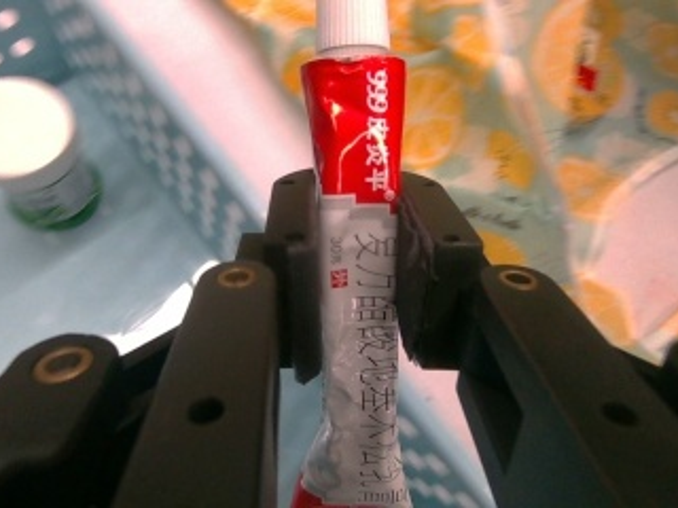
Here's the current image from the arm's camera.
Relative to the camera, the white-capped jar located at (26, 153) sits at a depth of 15.7cm.
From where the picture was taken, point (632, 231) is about 27.7cm away.
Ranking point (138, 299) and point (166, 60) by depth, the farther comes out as point (166, 60).
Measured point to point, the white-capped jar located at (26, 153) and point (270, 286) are 13.8cm apart.
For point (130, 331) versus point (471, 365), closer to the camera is point (471, 365).
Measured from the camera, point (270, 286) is 7.0cm away.
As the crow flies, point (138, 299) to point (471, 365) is 16.9cm.
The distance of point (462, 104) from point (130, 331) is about 18.0cm.
